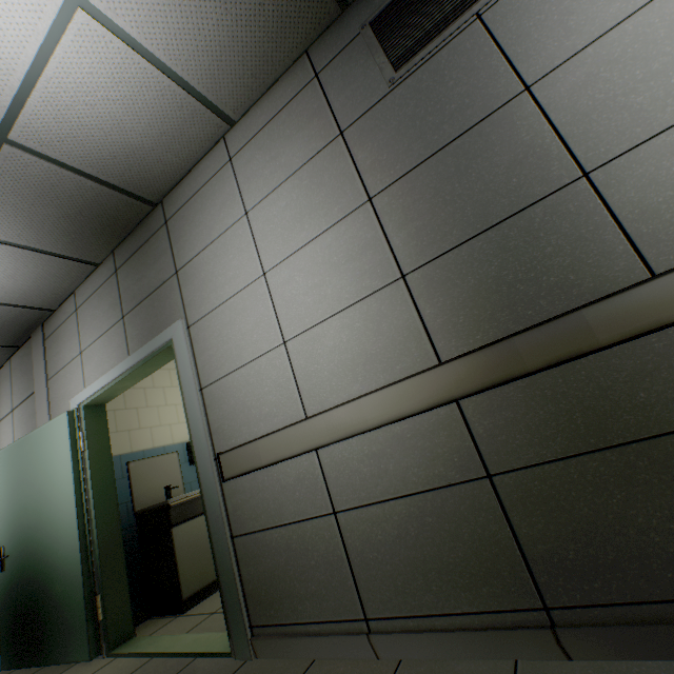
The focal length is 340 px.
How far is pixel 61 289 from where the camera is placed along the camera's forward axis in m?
3.46

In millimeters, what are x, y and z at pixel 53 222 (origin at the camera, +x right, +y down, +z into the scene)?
(-2281, -919, 2709)

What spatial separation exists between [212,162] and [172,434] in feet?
10.7

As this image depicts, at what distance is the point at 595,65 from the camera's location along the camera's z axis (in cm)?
135

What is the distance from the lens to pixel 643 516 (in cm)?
116

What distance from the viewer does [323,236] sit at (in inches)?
77.3

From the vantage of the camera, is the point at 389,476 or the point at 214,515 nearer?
the point at 389,476

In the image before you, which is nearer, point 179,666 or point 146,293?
point 179,666

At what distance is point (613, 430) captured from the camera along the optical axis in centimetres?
122

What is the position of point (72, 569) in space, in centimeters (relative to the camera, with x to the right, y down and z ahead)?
(-226, 198, 287)

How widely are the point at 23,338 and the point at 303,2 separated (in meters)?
4.59

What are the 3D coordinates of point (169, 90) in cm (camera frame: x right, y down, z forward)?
(-105, -154, 210)

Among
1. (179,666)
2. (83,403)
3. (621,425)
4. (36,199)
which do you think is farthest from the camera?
(83,403)

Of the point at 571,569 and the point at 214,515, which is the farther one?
the point at 214,515

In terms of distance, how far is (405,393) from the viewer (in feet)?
5.19

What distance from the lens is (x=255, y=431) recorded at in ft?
6.90

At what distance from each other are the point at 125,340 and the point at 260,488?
6.24 feet

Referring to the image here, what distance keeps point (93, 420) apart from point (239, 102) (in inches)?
122

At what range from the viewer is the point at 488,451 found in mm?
1423

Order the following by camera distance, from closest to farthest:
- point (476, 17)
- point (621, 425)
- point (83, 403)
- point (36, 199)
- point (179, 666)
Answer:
point (621, 425) → point (476, 17) → point (179, 666) → point (36, 199) → point (83, 403)

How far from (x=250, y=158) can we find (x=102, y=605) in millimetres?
3734

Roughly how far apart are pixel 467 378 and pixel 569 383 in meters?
0.37

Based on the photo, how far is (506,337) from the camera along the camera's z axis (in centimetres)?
139
